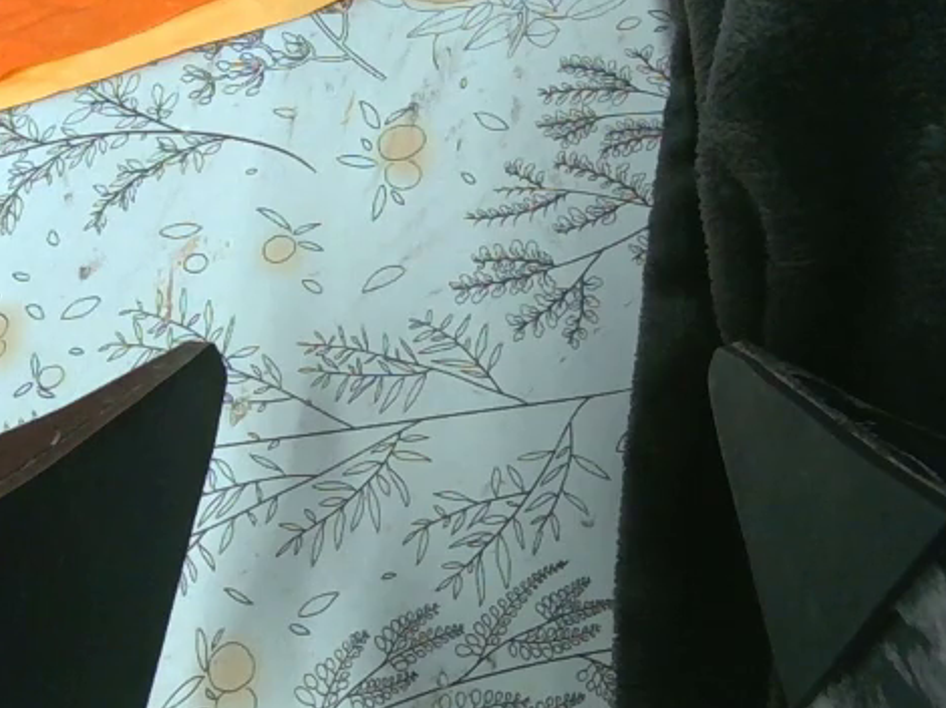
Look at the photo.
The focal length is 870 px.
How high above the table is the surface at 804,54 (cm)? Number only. 9.8
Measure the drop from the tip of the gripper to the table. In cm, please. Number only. 5.0
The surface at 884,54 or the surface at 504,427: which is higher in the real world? surface at 884,54
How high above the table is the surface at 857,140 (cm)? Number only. 9.2
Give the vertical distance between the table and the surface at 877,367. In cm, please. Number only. 7.2
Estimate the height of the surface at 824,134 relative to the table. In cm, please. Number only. 9.1
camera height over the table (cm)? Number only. 19.2
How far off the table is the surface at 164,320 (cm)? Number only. 0.0
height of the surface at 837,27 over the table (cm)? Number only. 10.2
